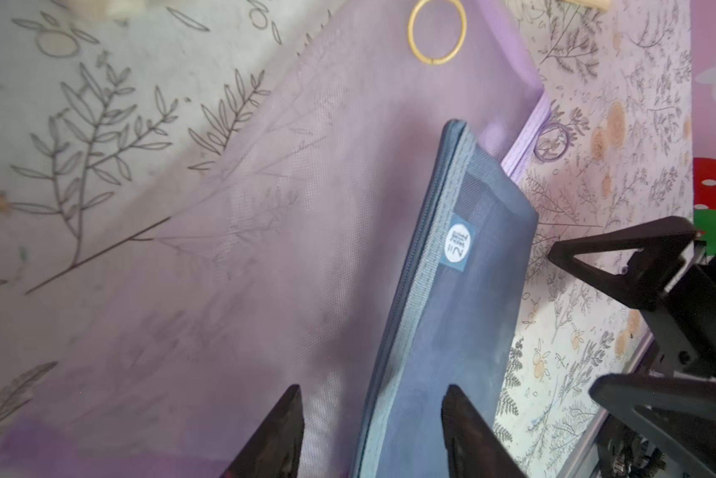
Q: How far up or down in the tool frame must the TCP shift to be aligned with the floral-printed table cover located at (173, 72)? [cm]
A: 9.1 cm up
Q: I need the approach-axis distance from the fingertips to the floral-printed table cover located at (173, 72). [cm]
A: around 3.9 cm
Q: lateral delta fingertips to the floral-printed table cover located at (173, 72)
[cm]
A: 6.5 cm left
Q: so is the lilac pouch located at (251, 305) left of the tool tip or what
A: yep
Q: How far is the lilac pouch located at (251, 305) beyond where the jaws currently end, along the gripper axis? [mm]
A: around 20 mm
